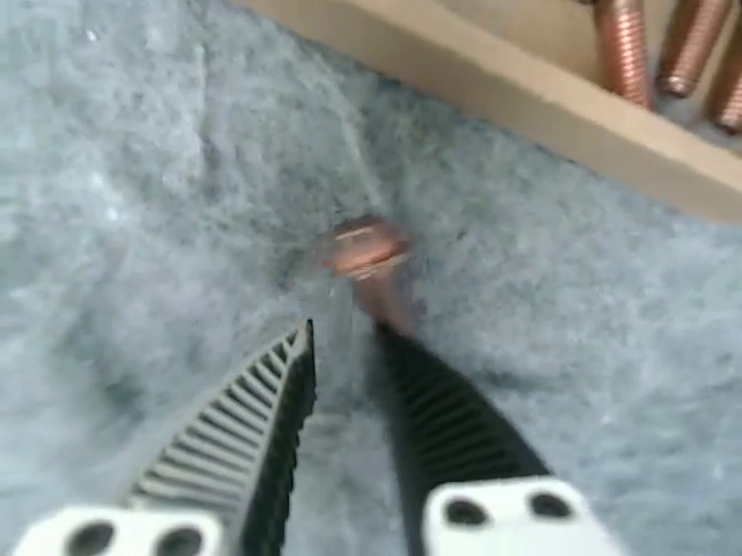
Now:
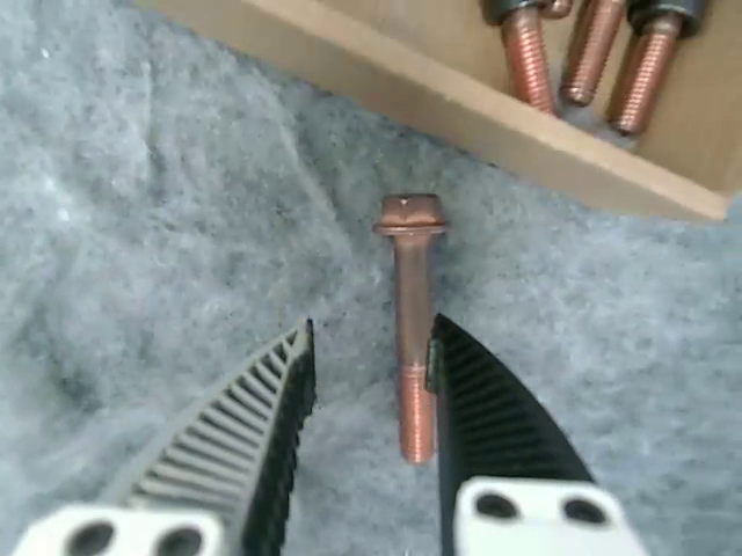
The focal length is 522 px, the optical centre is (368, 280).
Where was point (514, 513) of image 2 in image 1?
on the gripper
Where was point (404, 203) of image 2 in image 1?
moved
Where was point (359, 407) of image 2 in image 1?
hidden
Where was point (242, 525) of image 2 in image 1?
on the gripper
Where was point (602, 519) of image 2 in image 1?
on the gripper
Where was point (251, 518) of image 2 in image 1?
on the gripper
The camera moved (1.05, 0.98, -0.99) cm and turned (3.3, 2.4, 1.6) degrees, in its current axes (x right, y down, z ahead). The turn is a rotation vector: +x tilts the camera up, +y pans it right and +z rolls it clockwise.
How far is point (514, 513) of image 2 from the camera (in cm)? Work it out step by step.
Match in image 1: it moves with the camera, so can't triangulate
Estimated depth ≈ 7.5 cm
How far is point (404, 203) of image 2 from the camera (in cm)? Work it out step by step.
Match in image 1: it moved, so can't triangulate
Estimated depth ≈ 13.7 cm
